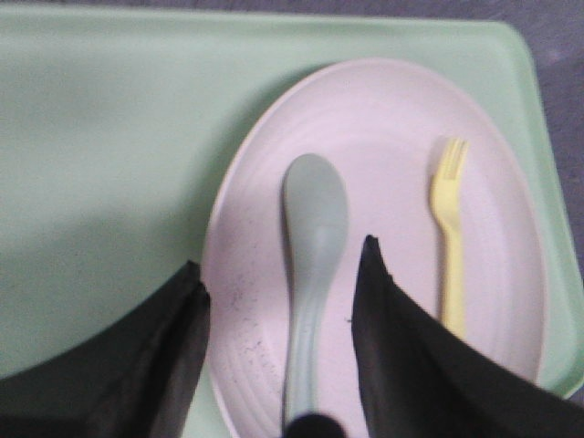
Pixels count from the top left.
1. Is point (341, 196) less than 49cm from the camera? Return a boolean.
True
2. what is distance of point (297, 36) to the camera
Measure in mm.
243mm.
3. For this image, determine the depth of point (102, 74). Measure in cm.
18.8cm.
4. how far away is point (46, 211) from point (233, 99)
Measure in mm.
96mm.
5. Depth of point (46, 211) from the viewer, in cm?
17.1cm.
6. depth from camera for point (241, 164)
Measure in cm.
18.1cm.
